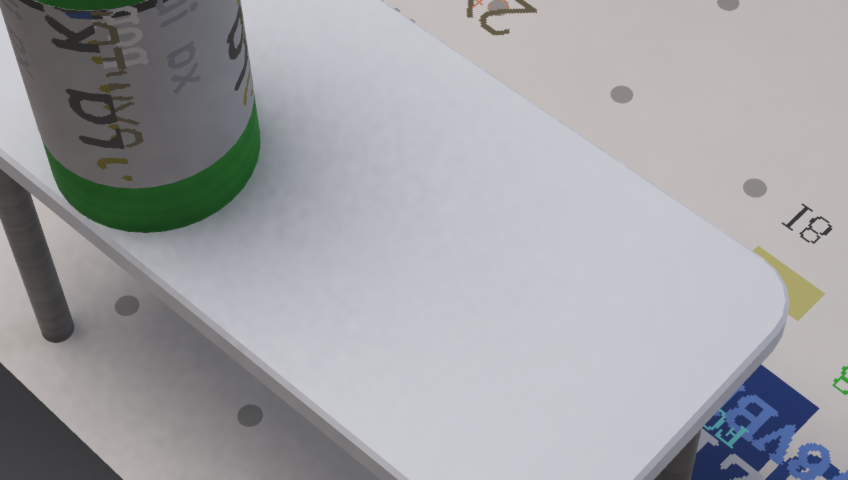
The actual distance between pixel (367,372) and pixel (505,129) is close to 6 centimetres.
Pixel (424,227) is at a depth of 36 centimetres.
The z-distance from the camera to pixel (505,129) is 37 centimetres.
